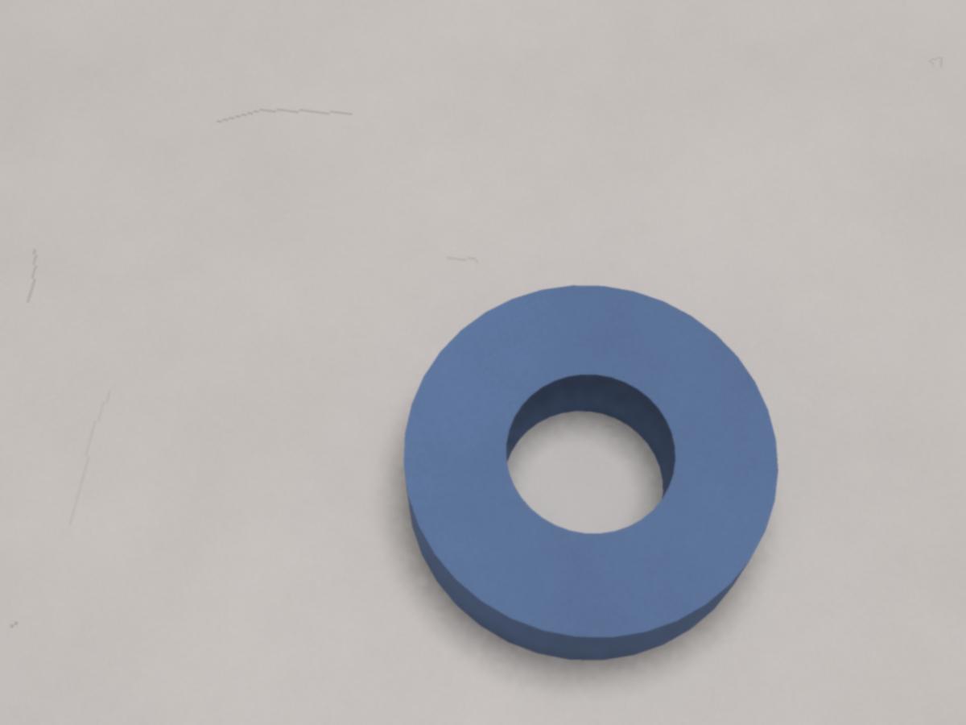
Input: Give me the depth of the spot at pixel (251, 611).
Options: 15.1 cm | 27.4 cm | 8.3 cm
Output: 27.4 cm
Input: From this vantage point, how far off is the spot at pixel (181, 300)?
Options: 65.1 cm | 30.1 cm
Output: 30.1 cm
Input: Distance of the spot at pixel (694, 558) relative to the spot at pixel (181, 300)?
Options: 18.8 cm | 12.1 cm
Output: 12.1 cm
